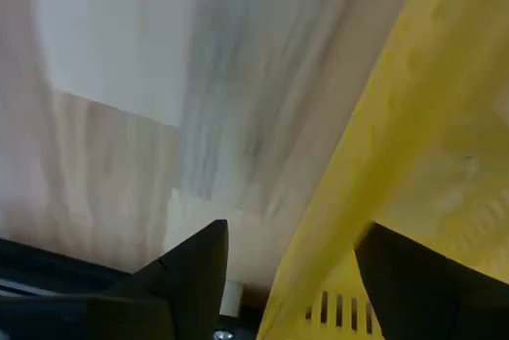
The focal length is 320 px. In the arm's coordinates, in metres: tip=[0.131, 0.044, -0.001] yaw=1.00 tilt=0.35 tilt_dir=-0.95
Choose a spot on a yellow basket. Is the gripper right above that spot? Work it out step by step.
Yellow basket: pixel (448, 170)
Where the gripper would land: (293, 202)
Error right in the picture ≈ 0.049 m
Error up in the picture ≈ 0.021 m
Picture right, in the arm's axes = (cos(yaw), sin(yaw)) = (cos(1.00), sin(1.00)) = (0.540, 0.841)
Picture up, in the arm's axes = (-sin(yaw), cos(yaw)) = (-0.841, 0.540)
Move = error right × picture right + error up × picture up = 0.049 × (0.540, 0.841) + 0.021 × (-0.841, 0.540) = (0.009, 0.053) m
New position = tip + move = (0.131, 0.044) + (0.009, 0.053) = (0.140, 0.097) m
Distance to move = √(0.009² + 0.053²) = 0.054 m
Lined up (within 0.02 m)? 0.054 ≥ 0.02, so no
